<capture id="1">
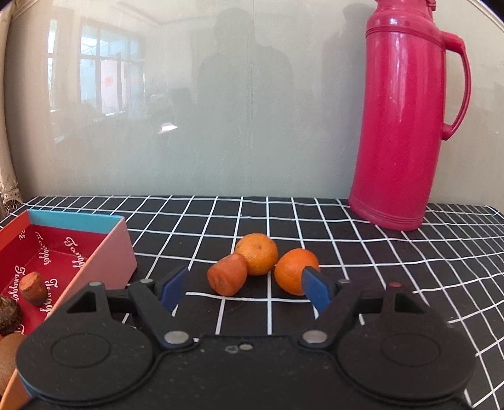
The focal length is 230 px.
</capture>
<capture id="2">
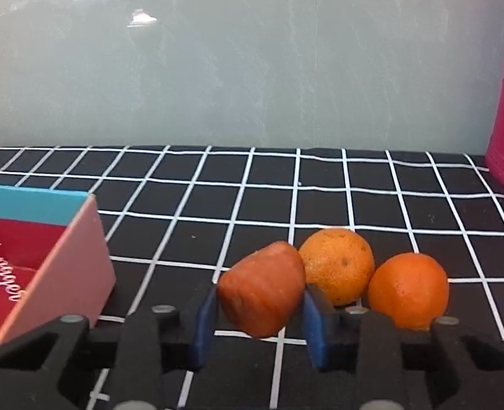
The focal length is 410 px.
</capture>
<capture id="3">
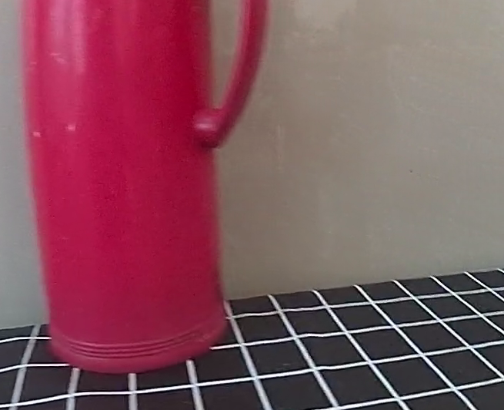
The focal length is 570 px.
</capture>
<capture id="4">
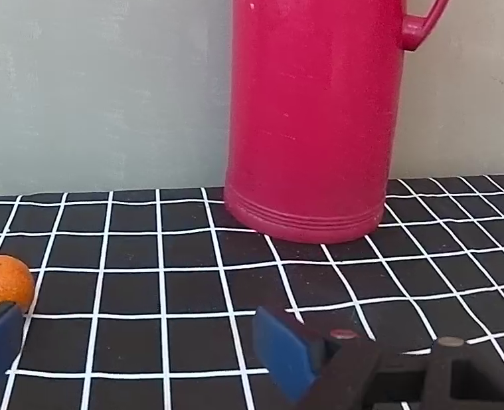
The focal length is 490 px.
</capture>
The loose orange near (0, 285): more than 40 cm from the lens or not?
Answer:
no
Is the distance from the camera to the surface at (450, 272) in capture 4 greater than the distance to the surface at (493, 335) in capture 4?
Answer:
yes
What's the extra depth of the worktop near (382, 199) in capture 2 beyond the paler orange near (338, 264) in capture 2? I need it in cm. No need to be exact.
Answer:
10
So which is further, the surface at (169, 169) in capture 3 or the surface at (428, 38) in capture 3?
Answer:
surface at (428, 38) in capture 3
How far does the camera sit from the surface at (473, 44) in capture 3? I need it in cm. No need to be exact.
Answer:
49
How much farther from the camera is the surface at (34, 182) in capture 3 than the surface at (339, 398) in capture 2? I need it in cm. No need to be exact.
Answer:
20
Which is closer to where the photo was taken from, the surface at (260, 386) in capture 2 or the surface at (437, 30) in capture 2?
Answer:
surface at (260, 386) in capture 2
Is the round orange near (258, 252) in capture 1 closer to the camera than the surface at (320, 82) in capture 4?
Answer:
yes
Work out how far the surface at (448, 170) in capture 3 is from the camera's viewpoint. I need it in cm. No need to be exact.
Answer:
51
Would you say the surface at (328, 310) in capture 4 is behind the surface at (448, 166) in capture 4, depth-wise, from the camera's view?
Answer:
no
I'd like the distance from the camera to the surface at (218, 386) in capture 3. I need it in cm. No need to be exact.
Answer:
33
